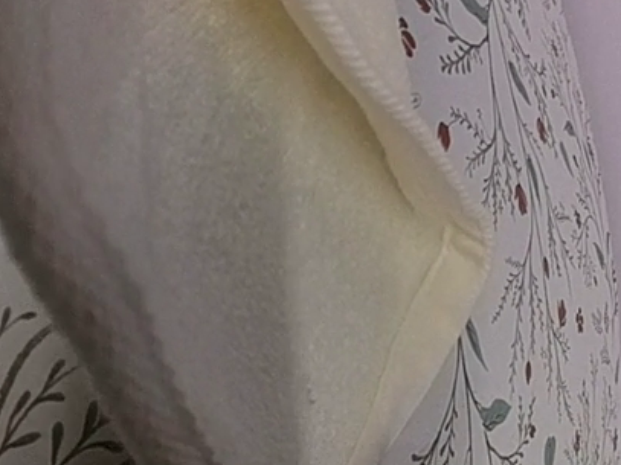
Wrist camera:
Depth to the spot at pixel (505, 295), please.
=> 20.0 centimeters.
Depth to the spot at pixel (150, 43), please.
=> 9.2 centimeters.
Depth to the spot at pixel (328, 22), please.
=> 12.5 centimeters.
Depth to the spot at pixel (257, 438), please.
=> 9.8 centimeters.
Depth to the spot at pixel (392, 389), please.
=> 13.2 centimeters.
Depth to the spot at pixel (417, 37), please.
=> 18.0 centimeters.
